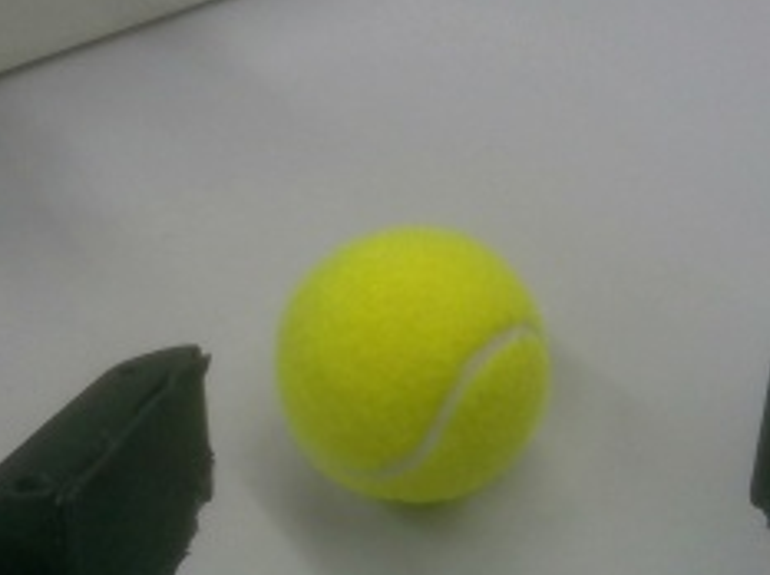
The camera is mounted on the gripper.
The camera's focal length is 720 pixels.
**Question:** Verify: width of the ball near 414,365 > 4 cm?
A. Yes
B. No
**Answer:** A. Yes

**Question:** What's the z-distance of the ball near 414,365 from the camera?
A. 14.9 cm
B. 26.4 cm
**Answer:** A. 14.9 cm

